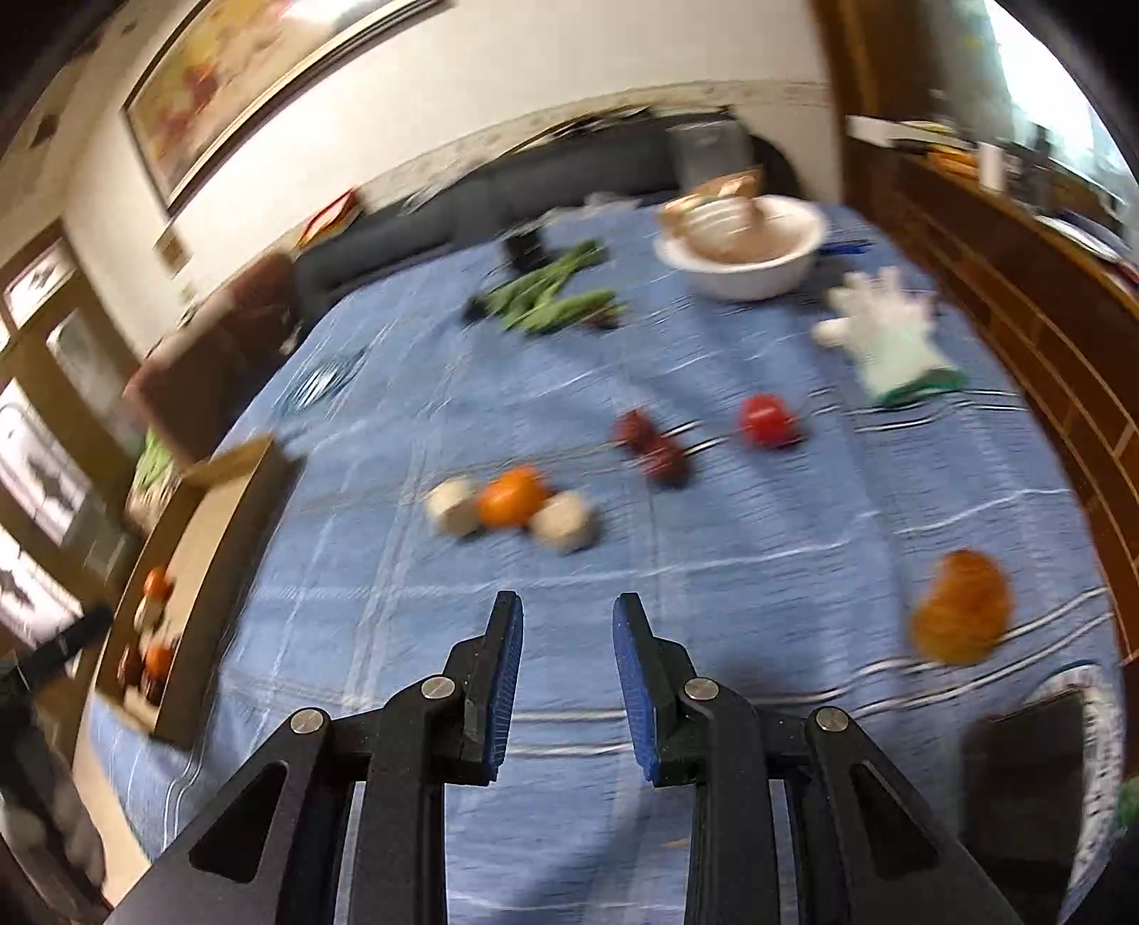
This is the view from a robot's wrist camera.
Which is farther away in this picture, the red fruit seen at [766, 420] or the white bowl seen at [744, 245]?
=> The white bowl
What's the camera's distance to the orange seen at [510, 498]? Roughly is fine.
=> 23 cm
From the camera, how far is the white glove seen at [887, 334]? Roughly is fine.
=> 22 cm
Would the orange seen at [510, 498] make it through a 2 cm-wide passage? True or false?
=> False
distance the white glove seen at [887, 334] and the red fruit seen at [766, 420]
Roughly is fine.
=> 13 cm
